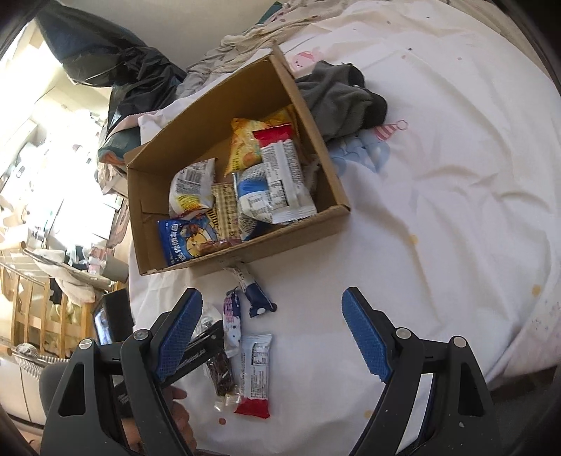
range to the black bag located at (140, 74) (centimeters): 64.2
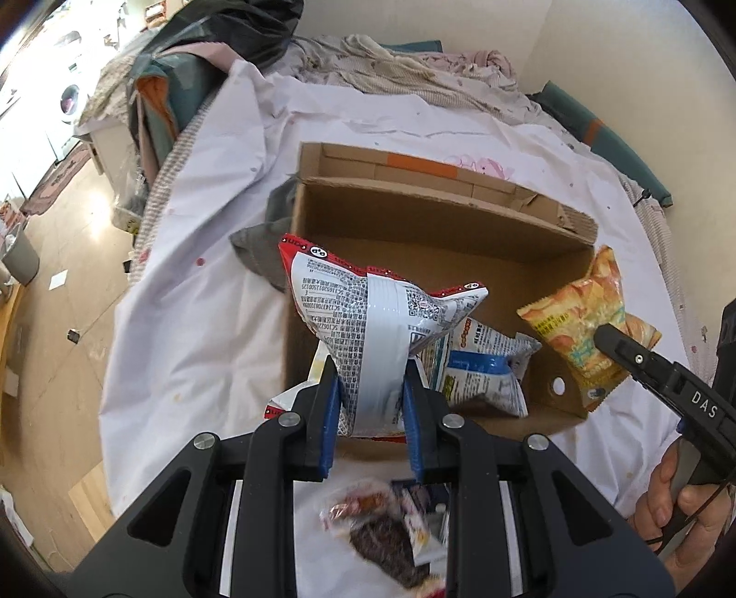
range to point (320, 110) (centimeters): 48.4
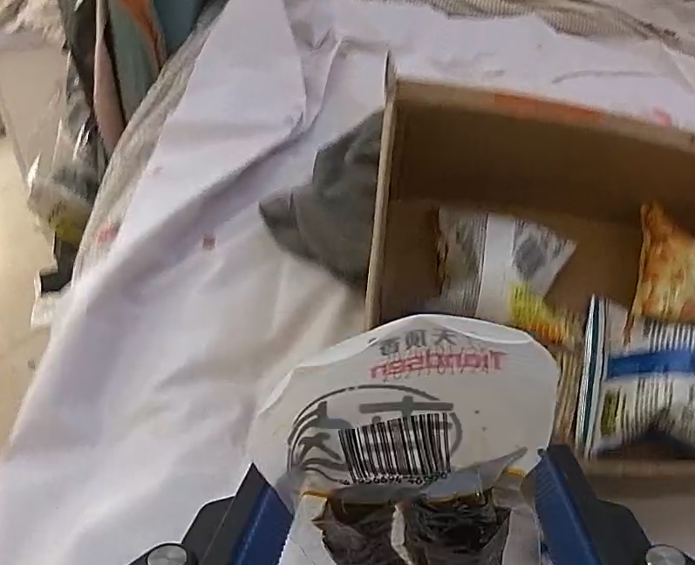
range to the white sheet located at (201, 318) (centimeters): 36.1
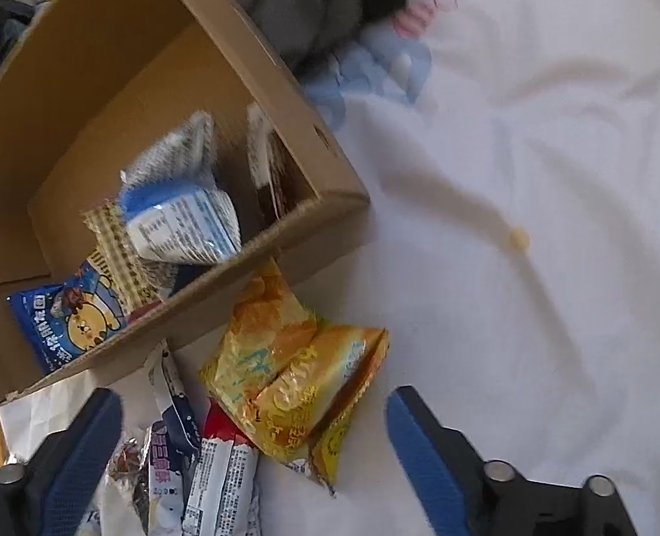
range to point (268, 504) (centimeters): 18.3
